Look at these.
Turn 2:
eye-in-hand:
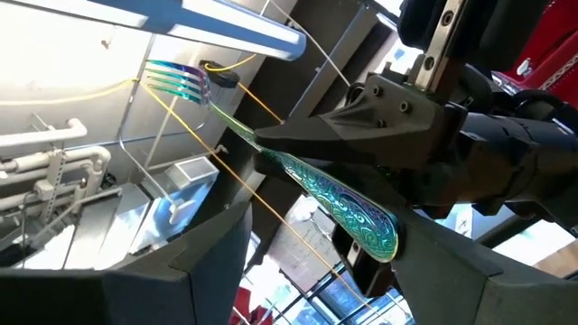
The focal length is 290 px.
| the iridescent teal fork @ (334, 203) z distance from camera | 11 cm. |
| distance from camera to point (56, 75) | 177 cm. |
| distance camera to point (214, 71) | 279 cm. |
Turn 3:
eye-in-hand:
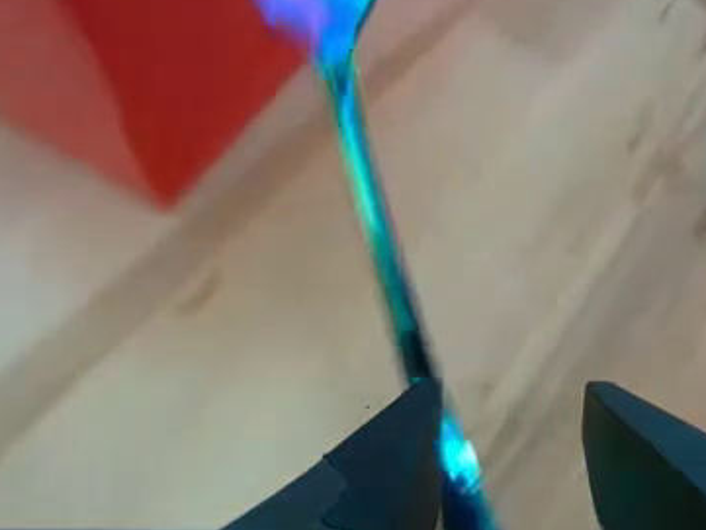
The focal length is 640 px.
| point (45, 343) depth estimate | 17 cm. |
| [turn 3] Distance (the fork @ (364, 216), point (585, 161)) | 8 cm. |
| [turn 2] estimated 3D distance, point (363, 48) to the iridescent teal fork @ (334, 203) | 326 cm. |
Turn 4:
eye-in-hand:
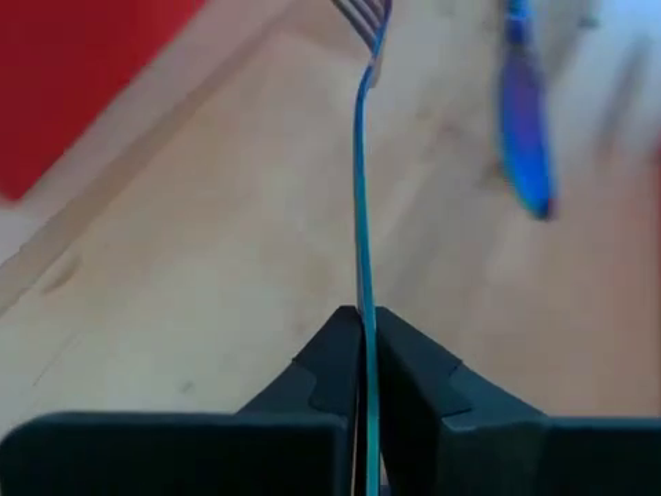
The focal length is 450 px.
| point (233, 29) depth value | 21 cm. |
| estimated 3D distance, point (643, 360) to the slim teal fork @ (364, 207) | 12 cm. |
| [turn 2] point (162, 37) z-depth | 218 cm. |
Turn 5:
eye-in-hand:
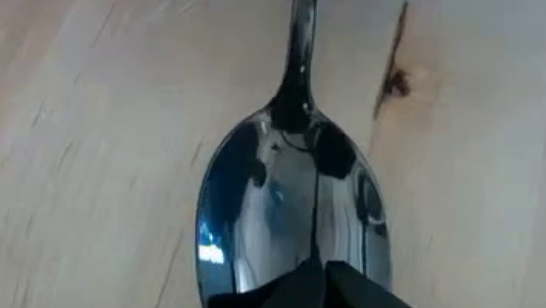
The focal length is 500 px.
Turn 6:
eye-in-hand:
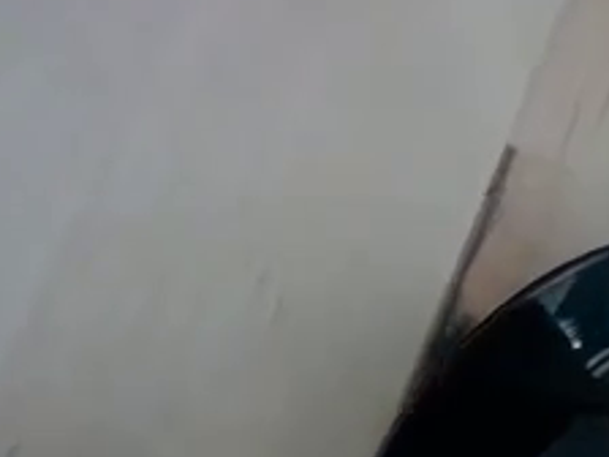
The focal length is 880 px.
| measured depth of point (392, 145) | 11 cm. |
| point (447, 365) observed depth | 11 cm. |
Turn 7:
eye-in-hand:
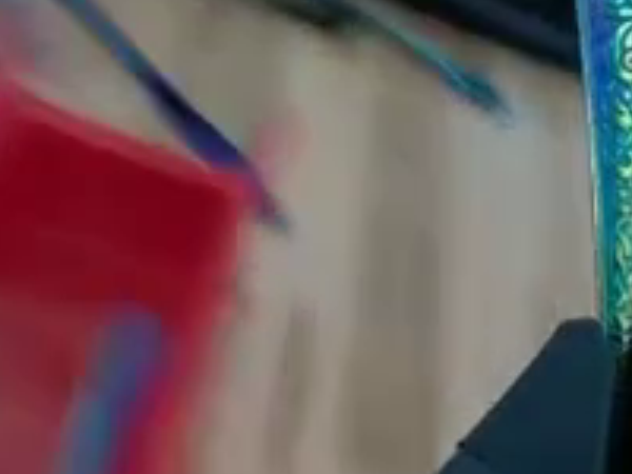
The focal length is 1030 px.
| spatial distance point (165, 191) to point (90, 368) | 7 cm. |
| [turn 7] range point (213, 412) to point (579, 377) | 33 cm. |
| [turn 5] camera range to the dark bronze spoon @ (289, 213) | 11 cm. |
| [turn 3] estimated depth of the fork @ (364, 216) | 20 cm. |
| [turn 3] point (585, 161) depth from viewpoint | 22 cm. |
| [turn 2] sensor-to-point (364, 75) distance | 310 cm. |
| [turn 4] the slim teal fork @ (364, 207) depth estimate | 18 cm. |
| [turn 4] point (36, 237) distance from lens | 15 cm. |
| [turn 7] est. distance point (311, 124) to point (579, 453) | 48 cm. |
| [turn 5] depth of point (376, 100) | 13 cm. |
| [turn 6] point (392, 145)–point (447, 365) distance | 3 cm. |
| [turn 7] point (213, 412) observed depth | 40 cm. |
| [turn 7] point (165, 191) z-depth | 41 cm. |
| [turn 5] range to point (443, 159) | 13 cm. |
